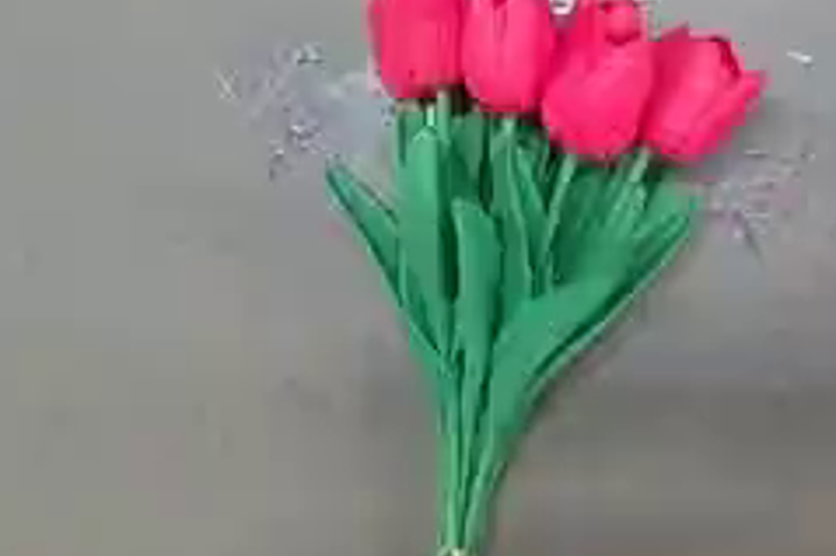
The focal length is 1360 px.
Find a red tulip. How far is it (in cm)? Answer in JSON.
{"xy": [512, 22], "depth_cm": 50.5}
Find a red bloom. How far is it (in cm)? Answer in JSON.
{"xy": [704, 92], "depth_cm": 50.6}
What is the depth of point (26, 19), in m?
0.539
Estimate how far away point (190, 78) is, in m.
0.541
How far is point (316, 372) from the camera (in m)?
0.554
